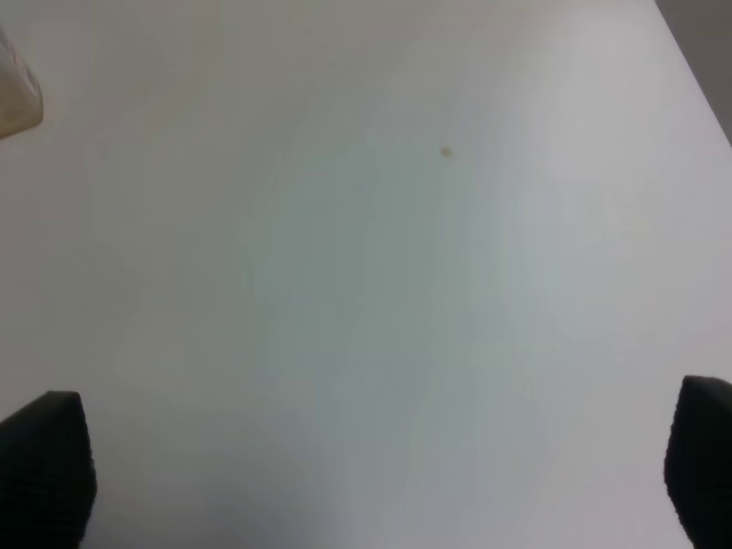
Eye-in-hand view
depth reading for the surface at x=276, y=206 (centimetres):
43.3
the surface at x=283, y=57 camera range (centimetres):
50.7
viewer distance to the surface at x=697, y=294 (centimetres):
39.1
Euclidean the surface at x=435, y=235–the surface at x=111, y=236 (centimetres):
19.8
